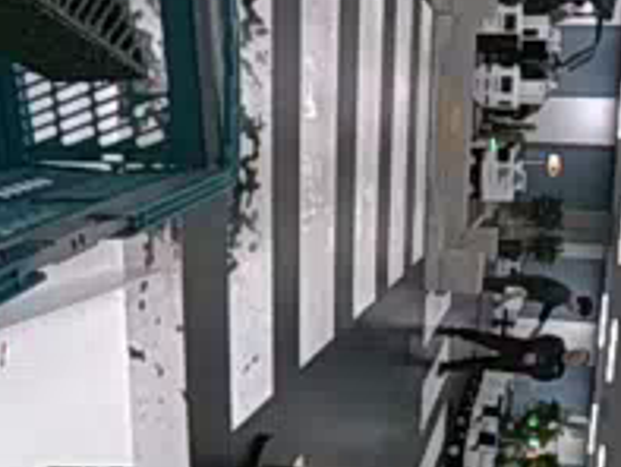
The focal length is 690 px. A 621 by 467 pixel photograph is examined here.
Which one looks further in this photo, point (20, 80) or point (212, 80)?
point (20, 80)

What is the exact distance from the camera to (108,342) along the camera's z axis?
0.596 meters

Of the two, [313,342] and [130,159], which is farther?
[313,342]

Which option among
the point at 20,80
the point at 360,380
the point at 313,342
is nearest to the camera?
the point at 20,80

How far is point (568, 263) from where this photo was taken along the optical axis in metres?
13.343

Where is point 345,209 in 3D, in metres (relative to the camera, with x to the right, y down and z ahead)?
(0.206, -0.128, 3.858)

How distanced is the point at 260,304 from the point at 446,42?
4.631m

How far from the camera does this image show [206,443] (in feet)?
8.014

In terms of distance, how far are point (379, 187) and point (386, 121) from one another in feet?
1.469

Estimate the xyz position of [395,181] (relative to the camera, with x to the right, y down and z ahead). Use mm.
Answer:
(638, -378, 5028)

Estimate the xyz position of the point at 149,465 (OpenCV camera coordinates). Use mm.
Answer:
(-476, 700, 2093)

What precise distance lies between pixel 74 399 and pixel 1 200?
9.12 inches

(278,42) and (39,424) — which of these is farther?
(278,42)

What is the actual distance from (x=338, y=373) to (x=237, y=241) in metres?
1.648

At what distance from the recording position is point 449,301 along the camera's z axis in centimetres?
861.6

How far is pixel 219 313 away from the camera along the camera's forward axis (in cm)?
248.2

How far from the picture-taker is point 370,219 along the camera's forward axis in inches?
174.42

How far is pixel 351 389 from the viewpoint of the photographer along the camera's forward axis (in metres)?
4.252

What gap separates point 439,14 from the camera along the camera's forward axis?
6.316m

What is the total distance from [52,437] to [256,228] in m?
2.231

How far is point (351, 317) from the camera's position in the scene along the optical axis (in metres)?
4.136

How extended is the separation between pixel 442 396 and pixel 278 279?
599.1 centimetres

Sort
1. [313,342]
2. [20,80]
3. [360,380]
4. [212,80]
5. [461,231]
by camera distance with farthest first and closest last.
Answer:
[461,231]
[360,380]
[313,342]
[20,80]
[212,80]
